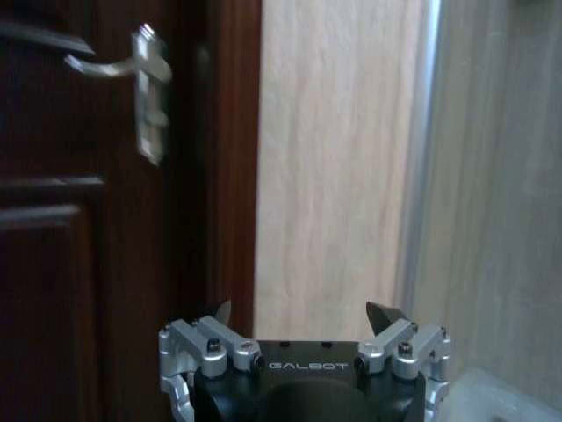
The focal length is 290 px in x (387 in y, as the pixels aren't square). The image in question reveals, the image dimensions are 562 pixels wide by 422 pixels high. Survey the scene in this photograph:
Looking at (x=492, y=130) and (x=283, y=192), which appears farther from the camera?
(x=492, y=130)

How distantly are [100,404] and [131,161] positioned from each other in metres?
0.294

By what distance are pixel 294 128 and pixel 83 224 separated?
0.339 metres

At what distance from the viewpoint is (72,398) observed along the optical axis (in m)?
0.426

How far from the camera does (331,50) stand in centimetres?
53.1

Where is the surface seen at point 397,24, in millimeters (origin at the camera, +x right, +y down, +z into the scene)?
(258, -328, 656)

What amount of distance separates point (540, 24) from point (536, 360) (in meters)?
1.088

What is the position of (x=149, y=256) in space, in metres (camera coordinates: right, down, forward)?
(-0.220, 0.051, 0.462)

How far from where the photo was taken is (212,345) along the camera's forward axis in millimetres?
131

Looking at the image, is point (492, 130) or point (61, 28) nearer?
point (61, 28)

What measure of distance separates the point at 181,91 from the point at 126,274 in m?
0.231

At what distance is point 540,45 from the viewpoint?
1217mm

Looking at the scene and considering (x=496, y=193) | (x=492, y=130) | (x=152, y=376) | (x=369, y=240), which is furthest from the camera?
(x=496, y=193)

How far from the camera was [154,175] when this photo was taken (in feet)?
1.473

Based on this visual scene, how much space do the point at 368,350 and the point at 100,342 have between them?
0.458 m

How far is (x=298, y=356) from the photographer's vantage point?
0.135 metres

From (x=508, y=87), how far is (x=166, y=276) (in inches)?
61.73

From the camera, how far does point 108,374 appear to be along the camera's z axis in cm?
45.0

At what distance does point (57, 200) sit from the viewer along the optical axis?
0.381 meters

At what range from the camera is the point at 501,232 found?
1.336m

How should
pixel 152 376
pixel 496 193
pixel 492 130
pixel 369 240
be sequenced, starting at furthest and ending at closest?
1. pixel 496 193
2. pixel 492 130
3. pixel 369 240
4. pixel 152 376

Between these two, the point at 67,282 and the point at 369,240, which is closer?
the point at 67,282

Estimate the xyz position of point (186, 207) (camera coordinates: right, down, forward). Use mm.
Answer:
(-159, -8, 461)
